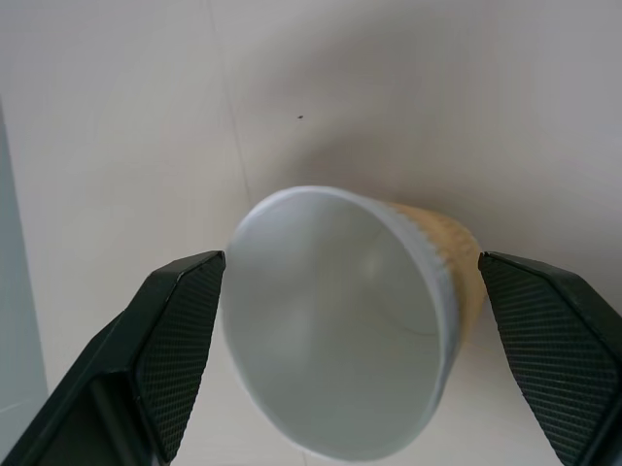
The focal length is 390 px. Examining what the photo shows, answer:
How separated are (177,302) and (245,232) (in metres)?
0.039

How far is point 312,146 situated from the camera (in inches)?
8.04

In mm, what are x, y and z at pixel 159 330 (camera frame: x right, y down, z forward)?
(-25, 16, 64)

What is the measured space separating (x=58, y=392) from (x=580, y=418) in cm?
8.6

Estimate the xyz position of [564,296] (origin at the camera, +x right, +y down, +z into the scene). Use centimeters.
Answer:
(4.7, 1.2, 7.0)

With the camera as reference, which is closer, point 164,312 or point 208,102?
point 164,312

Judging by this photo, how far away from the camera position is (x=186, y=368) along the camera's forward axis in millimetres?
75

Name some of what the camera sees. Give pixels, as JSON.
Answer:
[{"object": "loose paper cup", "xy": [360, 321]}]

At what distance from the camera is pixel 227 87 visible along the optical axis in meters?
0.238

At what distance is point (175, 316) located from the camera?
7.0 centimetres

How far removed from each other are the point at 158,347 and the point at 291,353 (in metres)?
0.062

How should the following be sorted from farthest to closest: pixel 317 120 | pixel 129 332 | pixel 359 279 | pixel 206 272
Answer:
1. pixel 317 120
2. pixel 359 279
3. pixel 206 272
4. pixel 129 332

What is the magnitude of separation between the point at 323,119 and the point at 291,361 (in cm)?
12.8

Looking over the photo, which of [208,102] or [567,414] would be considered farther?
[208,102]

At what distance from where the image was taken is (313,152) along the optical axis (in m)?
0.204

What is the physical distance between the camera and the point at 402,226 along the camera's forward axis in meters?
0.100

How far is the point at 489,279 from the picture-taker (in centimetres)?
9.9

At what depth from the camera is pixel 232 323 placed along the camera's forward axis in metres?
0.108
